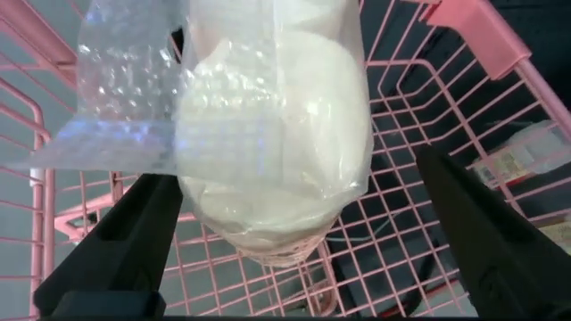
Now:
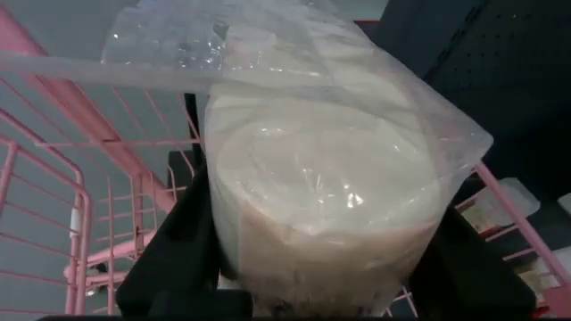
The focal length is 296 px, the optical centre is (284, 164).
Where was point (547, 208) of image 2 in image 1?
out of view
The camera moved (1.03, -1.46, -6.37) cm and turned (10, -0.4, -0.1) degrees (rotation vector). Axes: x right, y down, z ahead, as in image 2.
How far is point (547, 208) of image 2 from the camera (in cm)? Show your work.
Same point in image 1: out of view, so can't triangulate
Depth by eye: about 57.2 cm
